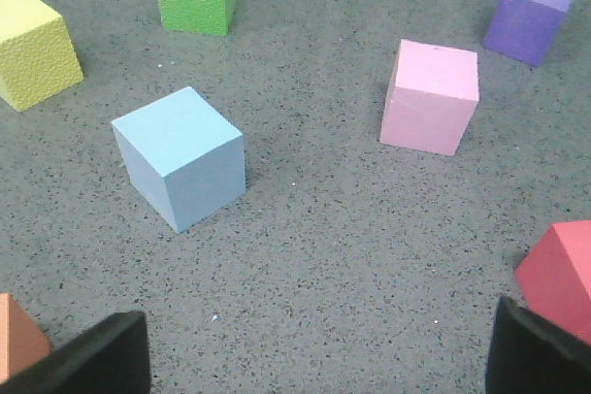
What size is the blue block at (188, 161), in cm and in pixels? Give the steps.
Physical size ≈ 8.2 cm
Edge pixels: (152, 103), (217, 208)
Size in the image = √((217 − 152)² + (208 − 103)²) = 123 px
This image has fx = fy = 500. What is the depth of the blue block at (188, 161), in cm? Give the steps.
Depth = focal length × physical size / size in the image = 500 × 8.2 / 123 = 33.3 cm
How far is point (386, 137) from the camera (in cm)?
41.5
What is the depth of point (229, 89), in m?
0.444
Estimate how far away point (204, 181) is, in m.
0.333
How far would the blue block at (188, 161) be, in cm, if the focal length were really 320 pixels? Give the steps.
Depth = focal length × physical size / size in the image = 320 × 8.2 / 123 = 21.3 cm
